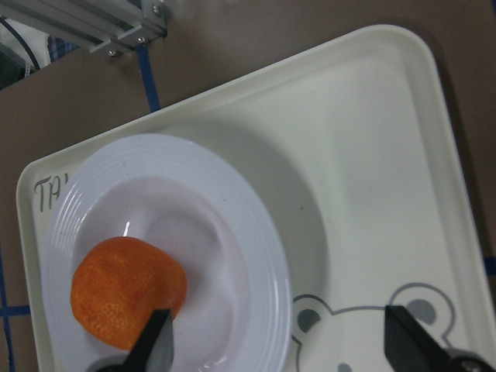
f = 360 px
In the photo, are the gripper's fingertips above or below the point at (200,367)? In the photo, the gripper's fingertips are above the point at (200,367).
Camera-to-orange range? It's roughly 22.8 cm from the lens.
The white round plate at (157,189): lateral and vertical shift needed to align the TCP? The offset is 8.1 cm to the left and 4.3 cm up.
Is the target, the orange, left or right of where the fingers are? For the orange, it's left.
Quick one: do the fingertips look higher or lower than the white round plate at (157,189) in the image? In the image, the fingertips appear lower than the white round plate at (157,189).
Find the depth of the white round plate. Around 26.9 cm.
